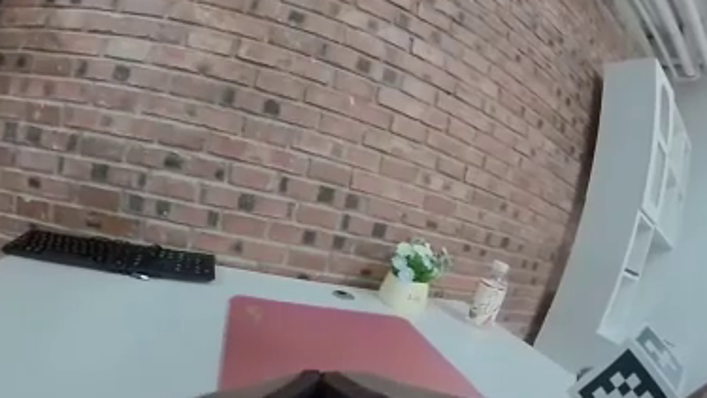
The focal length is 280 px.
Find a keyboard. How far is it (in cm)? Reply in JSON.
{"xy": [115, 257], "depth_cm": 49.7}
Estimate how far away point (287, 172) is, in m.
0.685
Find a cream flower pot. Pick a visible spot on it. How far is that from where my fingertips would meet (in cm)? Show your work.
Where the fingertips would meet: pixel (339, 367), depth: about 11.0 cm
Cream flower pot: pixel (404, 297), depth: about 69.1 cm
Forward = object depth - fingertip depth = 69.1 - 11.0 = 58.1 cm
Right of the fingertips: about 20.6 cm
Down from the fingertips: about 9.9 cm
Distance = sqrt(forward^2 + right^2 + down^2) = sqrt(58.1^2 + 20.6^2 + 9.9^2) = 62.4 cm
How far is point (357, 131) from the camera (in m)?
0.706
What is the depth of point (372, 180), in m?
0.751
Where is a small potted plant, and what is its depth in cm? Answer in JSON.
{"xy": [417, 263], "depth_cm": 66.1}
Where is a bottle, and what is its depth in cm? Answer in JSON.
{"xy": [493, 289], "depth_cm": 65.7}
